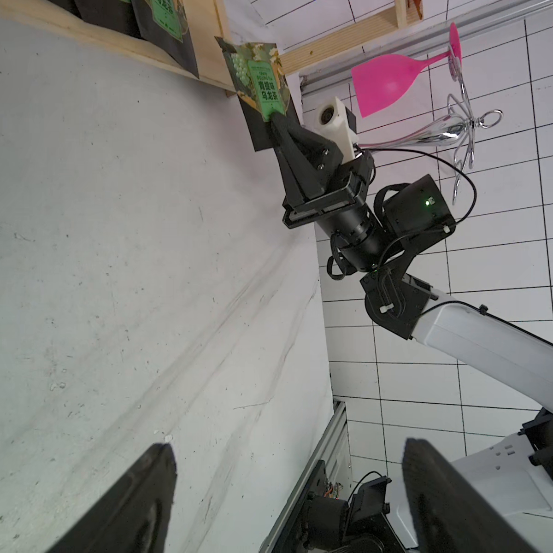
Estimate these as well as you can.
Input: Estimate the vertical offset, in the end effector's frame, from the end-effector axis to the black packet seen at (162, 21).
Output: up 15.0 centimeters
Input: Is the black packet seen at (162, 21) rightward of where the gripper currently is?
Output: no
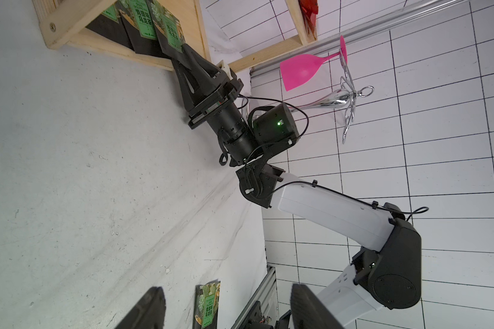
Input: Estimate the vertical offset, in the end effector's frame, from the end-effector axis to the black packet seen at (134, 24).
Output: up 13.8 centimeters
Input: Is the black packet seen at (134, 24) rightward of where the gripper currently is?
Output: no
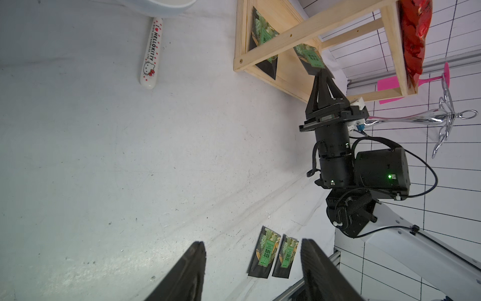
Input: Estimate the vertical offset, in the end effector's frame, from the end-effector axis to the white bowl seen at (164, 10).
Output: up 12.8 centimeters
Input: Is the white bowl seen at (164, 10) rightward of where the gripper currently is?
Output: no
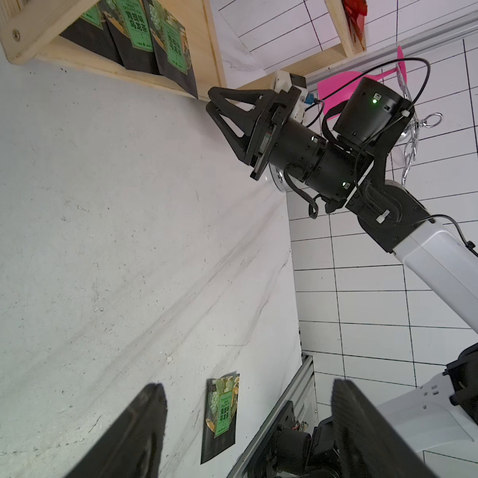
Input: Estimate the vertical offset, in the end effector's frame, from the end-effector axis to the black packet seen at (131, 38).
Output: up 13.5 centimeters
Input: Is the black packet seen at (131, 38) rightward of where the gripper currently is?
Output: no
